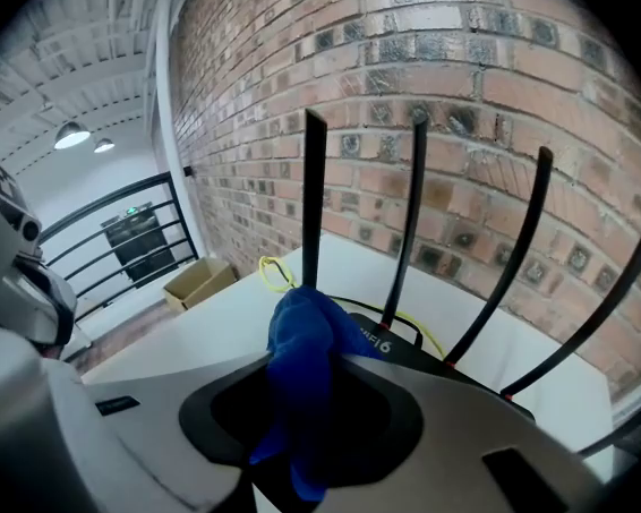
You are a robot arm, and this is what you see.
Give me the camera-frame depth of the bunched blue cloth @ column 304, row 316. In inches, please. Maybe 4.0 in.
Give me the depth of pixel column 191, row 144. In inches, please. Maybe 36.2 in.
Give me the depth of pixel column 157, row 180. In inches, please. Maybe 36.2 in.
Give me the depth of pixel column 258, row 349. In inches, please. Maybe 7.4 in.
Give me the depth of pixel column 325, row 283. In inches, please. Maybe 11.6 in.
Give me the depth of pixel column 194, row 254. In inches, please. Maybe 51.9 in.
